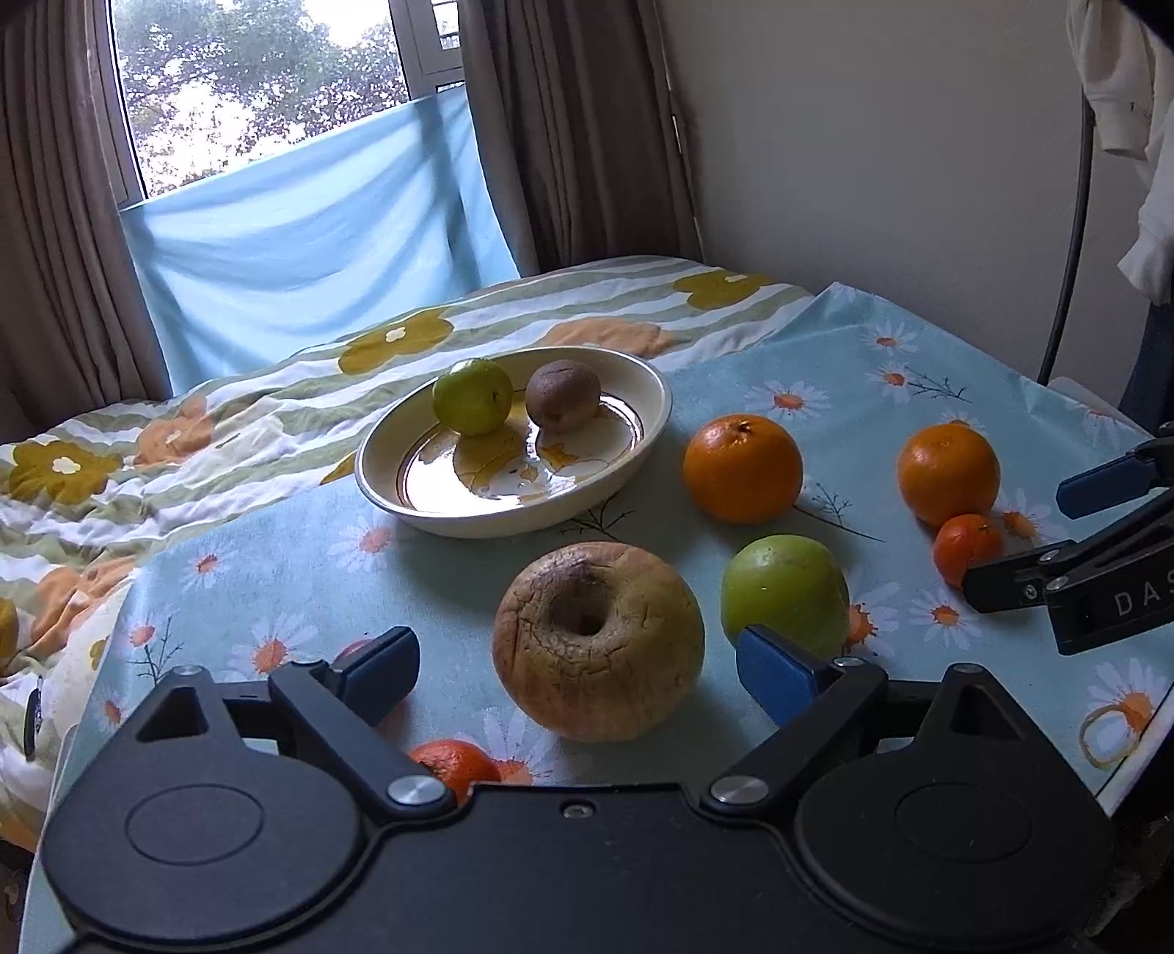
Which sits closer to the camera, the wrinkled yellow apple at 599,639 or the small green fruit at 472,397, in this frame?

That would be the wrinkled yellow apple.

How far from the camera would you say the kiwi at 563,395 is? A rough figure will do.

Its depth is about 34 centimetres.

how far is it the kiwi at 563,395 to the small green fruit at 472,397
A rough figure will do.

Approximately 6 centimetres.

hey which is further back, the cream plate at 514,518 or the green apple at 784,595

The cream plate is deeper.

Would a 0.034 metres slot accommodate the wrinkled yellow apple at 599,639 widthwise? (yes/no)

No.

